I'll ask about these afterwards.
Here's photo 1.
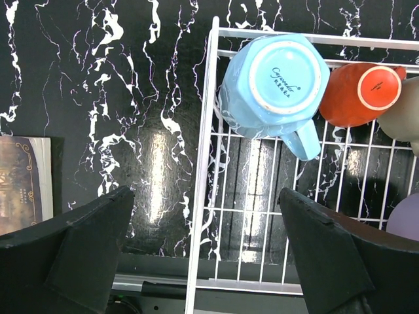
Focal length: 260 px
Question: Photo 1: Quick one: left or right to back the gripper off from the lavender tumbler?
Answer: left

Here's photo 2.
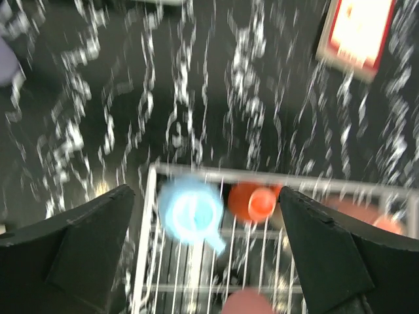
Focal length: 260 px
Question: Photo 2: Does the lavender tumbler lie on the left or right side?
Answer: left

